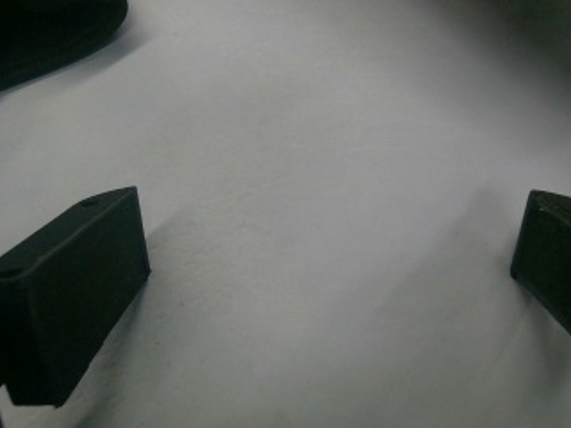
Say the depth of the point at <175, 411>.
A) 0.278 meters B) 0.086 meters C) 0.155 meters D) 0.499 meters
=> B
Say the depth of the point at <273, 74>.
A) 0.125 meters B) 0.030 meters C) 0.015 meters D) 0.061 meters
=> A
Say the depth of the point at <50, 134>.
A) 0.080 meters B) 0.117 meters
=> B
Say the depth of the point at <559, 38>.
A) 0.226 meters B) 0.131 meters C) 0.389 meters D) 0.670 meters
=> B
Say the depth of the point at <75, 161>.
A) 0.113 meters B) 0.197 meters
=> A
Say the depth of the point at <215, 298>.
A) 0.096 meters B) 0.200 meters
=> A
